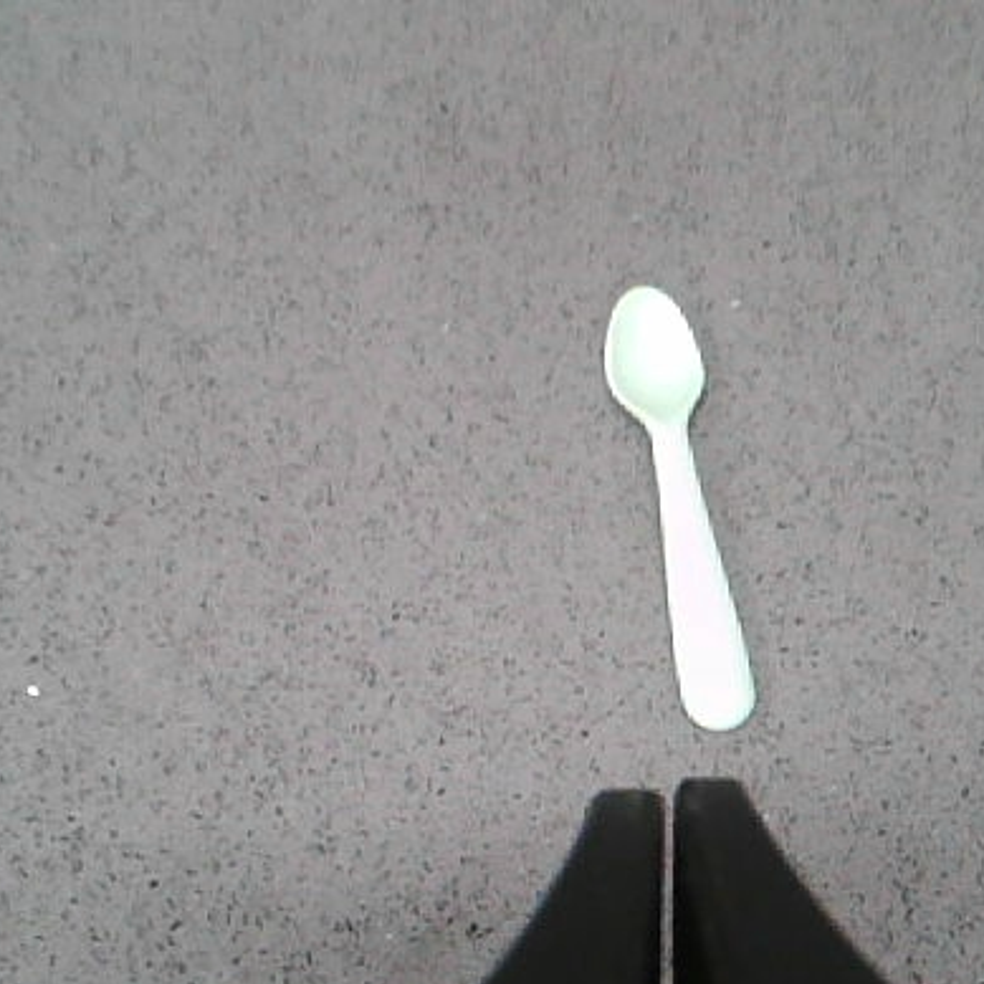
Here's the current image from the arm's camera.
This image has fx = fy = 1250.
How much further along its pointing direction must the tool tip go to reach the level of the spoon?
311 mm
